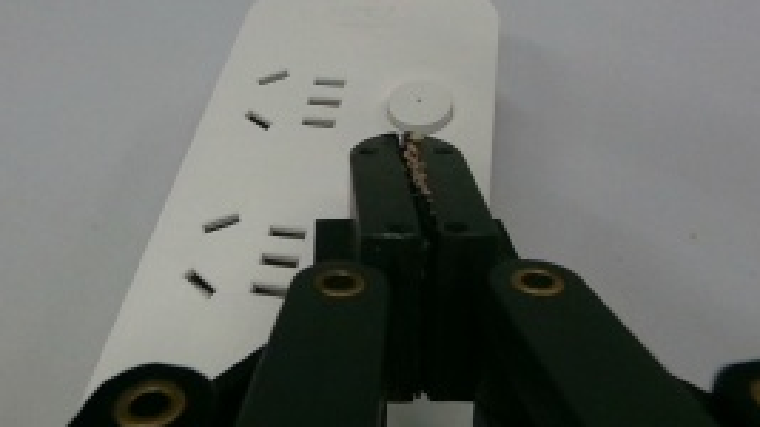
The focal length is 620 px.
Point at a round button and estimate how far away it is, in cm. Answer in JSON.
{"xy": [419, 98], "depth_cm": 14.1}
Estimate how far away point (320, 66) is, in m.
0.154
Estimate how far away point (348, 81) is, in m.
0.149
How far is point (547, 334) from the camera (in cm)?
6.3
